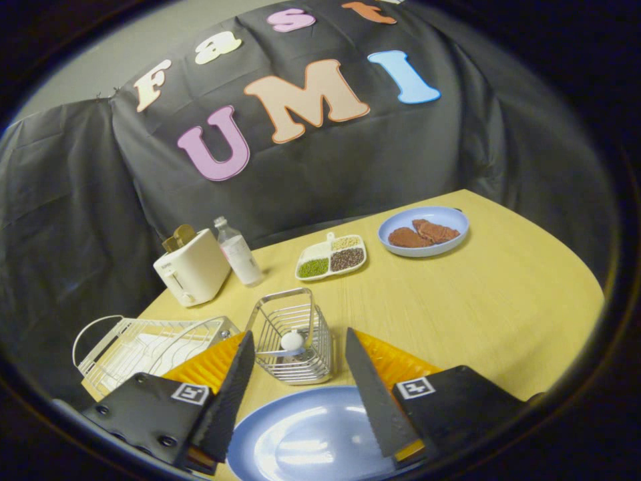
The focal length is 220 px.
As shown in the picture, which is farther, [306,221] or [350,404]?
[306,221]

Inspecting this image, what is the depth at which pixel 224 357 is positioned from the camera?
9.7 cm

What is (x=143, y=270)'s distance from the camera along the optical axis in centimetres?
78.7

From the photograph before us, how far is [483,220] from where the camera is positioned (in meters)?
0.383

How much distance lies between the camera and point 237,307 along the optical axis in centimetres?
44.1

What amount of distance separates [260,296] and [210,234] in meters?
0.300

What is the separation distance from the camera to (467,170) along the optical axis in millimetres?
570

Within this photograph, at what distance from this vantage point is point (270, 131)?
66.3cm

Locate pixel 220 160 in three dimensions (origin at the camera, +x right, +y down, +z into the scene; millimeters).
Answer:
(-380, -362, 734)

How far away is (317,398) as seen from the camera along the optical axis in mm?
175

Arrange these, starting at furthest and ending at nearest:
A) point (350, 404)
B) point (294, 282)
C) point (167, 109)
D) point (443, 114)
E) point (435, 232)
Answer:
1. point (167, 109)
2. point (443, 114)
3. point (294, 282)
4. point (435, 232)
5. point (350, 404)

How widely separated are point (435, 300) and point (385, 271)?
0.397ft

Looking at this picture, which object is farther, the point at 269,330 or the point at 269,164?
the point at 269,164

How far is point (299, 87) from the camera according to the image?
57.0 cm

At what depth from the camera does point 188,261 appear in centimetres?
46.2

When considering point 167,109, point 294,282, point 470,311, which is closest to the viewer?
point 470,311

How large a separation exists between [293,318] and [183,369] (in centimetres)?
23.5

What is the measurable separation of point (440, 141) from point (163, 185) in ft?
3.713

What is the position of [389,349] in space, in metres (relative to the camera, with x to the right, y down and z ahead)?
(0.041, 0.071, 0.107)

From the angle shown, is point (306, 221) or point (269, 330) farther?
point (306, 221)

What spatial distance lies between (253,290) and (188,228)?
311 mm

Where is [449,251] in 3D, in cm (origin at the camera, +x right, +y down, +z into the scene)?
(23.6, 2.0, 35.1)

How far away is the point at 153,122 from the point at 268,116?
59.9 cm
